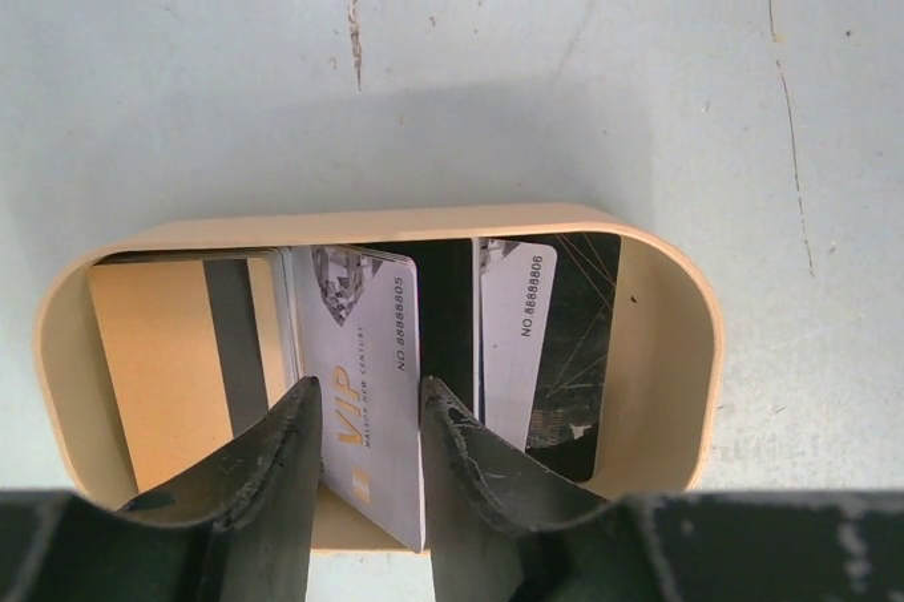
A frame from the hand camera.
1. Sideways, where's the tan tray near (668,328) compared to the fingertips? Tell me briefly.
Roughly 0.088 metres right.
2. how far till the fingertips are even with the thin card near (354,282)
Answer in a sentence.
It's 0.021 metres.
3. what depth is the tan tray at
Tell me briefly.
Roughly 0.167 metres from the viewpoint.
